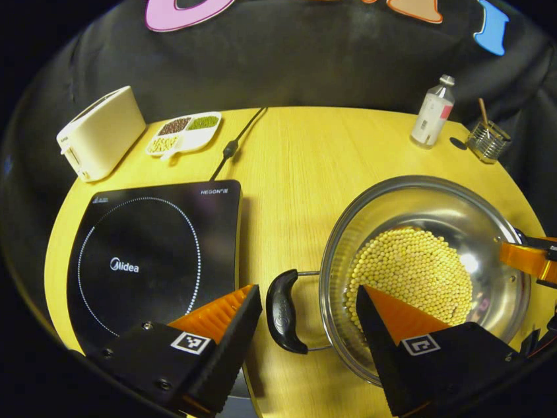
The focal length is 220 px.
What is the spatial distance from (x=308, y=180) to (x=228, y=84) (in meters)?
0.338

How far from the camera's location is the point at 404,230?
22.5 cm

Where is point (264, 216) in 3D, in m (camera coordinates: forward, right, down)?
(0.275, -0.018, 0.012)

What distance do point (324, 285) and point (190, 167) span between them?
0.309m

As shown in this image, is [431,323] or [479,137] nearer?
[431,323]

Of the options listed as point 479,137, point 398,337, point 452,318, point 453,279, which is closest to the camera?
point 398,337

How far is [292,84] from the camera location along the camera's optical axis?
402 mm

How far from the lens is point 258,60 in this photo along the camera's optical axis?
346 millimetres

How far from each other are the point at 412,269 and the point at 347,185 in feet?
0.544

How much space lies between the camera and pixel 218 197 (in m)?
0.239

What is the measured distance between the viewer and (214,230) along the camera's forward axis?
8.35 inches

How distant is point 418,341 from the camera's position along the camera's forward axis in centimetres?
5.7

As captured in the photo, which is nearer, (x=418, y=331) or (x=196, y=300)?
(x=418, y=331)

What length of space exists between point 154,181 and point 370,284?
0.372 m

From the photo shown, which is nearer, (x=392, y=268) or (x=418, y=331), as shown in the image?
(x=418, y=331)

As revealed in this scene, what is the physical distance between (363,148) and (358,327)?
0.329 meters

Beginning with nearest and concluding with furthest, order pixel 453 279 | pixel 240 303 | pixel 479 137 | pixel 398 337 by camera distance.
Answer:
pixel 398 337, pixel 240 303, pixel 453 279, pixel 479 137

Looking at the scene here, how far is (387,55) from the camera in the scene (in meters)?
0.294

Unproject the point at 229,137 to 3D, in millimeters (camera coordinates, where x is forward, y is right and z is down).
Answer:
(387, -99, -158)

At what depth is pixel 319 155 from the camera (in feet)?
1.126

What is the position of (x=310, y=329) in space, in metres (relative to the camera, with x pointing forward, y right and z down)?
(0.186, 0.028, 0.144)

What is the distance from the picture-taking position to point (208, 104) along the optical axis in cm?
44.9

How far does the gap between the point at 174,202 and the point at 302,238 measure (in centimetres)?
16.5
